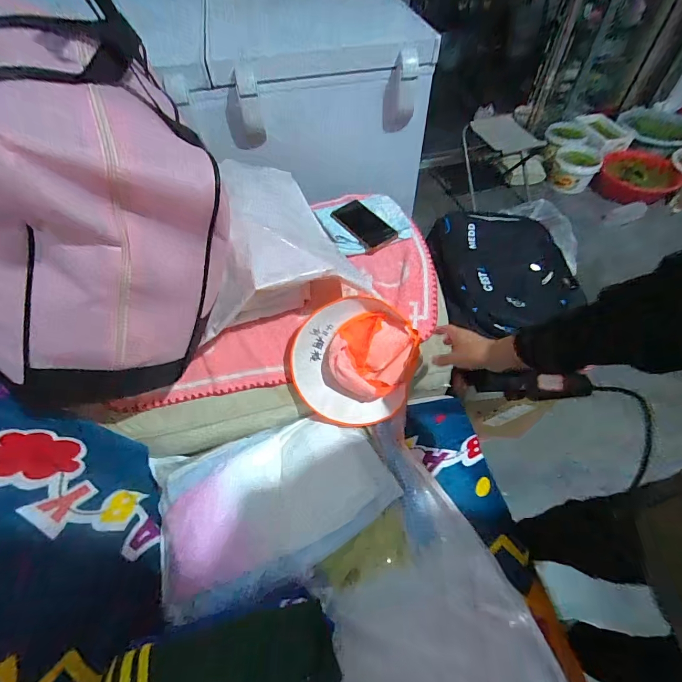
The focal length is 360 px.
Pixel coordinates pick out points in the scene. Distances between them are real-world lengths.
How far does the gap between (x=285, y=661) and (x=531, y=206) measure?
1414mm

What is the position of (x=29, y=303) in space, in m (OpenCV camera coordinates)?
(-0.334, -0.039, 0.394)

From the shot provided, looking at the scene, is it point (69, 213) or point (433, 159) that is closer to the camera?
point (69, 213)

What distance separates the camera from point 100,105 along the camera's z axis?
36.1 cm

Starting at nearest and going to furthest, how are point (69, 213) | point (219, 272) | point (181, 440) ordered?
point (69, 213) → point (219, 272) → point (181, 440)

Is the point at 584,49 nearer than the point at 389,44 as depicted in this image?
No

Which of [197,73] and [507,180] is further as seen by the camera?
[507,180]

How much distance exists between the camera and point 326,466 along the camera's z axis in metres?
0.653

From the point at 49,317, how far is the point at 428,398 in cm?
68.8

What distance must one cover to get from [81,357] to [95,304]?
80 millimetres

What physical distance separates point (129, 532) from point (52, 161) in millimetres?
542

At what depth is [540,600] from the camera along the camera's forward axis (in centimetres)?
59.6

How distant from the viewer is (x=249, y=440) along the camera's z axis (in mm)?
684

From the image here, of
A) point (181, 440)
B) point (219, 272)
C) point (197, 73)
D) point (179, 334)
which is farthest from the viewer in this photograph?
point (197, 73)

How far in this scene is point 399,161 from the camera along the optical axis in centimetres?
118.3

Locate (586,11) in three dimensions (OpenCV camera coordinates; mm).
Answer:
(1191, -1596, 1781)

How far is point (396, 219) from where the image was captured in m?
0.805

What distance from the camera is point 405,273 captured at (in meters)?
0.760

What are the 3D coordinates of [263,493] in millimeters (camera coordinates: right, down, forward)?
(-132, 263, 620)

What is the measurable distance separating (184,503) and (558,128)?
8.313 feet

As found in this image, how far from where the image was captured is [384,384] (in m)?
0.686

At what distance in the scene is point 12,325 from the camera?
1.334 feet

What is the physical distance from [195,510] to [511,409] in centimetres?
78.8
